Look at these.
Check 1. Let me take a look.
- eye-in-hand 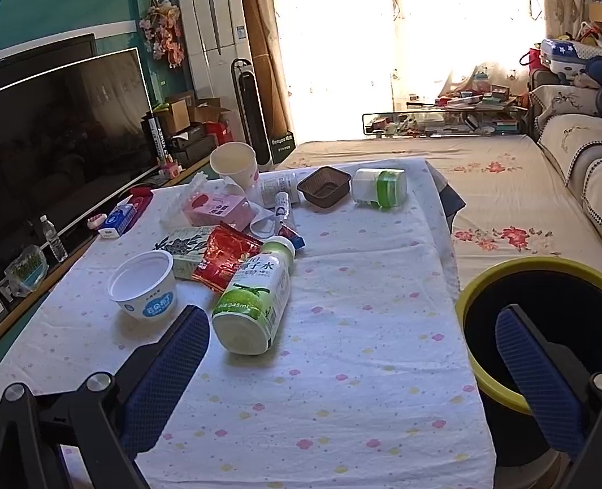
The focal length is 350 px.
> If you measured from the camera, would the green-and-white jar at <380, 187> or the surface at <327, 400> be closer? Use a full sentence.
Measured from the camera, the closer of the green-and-white jar at <380, 187> and the surface at <327, 400> is the surface at <327, 400>.
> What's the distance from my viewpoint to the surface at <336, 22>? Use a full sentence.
The surface at <336, 22> is at a depth of 2.471 m.
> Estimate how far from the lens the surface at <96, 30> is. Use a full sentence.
Looking through the camera, the surface at <96, 30> is about 1.754 m away.
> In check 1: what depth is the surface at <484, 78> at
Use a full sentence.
The surface at <484, 78> has a depth from the camera of 2.269 m.
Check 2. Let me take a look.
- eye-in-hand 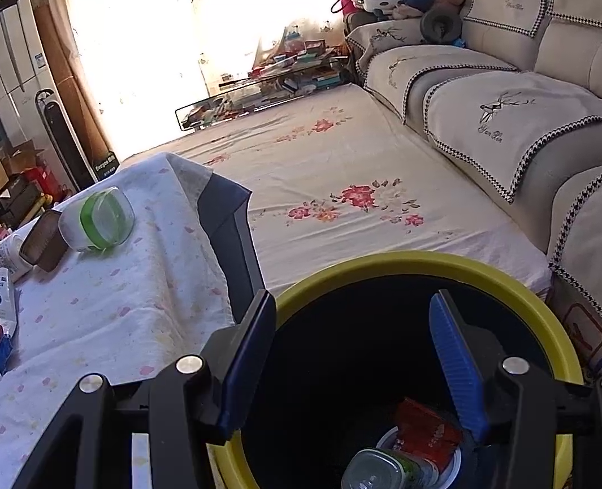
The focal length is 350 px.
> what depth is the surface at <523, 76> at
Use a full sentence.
The surface at <523, 76> is at a depth of 0.922 m.
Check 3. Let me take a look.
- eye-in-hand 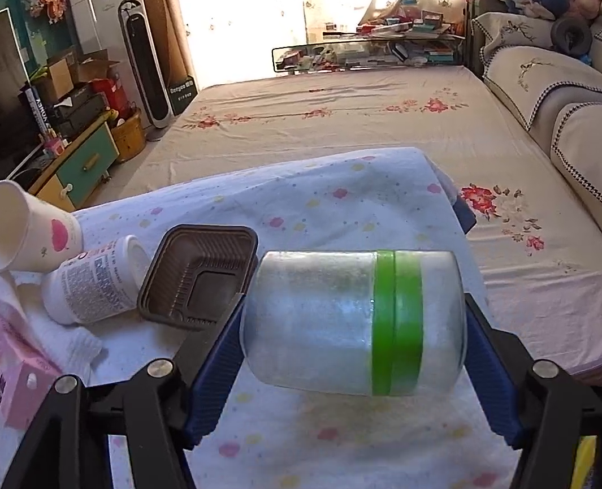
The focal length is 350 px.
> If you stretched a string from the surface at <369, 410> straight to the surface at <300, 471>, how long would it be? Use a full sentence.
The surface at <300, 471> lies at a distance from the surface at <369, 410> of about 0.046 m.
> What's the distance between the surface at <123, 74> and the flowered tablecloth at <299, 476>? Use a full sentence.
The direct distance between the surface at <123, 74> and the flowered tablecloth at <299, 476> works out to 2.455 m.
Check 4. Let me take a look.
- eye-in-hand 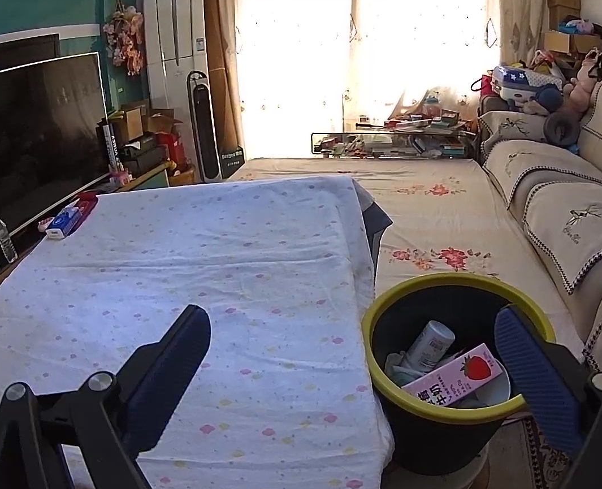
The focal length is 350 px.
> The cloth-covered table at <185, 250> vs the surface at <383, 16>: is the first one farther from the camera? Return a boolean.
False
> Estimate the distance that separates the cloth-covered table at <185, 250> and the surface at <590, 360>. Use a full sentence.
The distance from the cloth-covered table at <185, 250> to the surface at <590, 360> is 0.986 m.
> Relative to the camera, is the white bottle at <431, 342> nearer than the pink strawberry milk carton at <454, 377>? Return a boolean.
False
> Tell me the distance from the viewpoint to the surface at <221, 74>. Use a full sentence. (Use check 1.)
The distance from the camera to the surface at <221, 74> is 2.491 m.
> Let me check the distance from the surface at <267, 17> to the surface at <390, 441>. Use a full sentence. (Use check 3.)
A string stretched from the surface at <267, 17> to the surface at <390, 441> would measure 2.674 m.
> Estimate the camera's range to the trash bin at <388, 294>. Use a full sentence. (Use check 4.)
By my estimate, the trash bin at <388, 294> is 0.436 m from the camera.
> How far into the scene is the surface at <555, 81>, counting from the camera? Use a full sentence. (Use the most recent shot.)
The camera is separated from the surface at <555, 81> by 1.680 m.
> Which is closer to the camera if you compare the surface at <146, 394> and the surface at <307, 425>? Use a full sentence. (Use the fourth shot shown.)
When the surface at <146, 394> and the surface at <307, 425> are compared by distance to the camera, the closer is the surface at <146, 394>.
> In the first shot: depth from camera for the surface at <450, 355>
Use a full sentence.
The image puts the surface at <450, 355> at a depth of 0.263 m.
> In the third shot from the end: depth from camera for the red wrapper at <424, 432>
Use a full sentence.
In camera coordinates, the red wrapper at <424, 432> has a depth of 0.297 m.
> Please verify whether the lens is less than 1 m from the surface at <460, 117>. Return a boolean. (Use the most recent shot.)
False
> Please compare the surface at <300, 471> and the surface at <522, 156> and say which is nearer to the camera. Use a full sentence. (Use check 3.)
Comparing the surface at <300, 471> and the surface at <522, 156>, the smaller distance from the camera belongs to the surface at <300, 471>.
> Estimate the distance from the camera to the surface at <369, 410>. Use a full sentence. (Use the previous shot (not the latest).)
The distance between the lens and the surface at <369, 410> is 0.155 m.
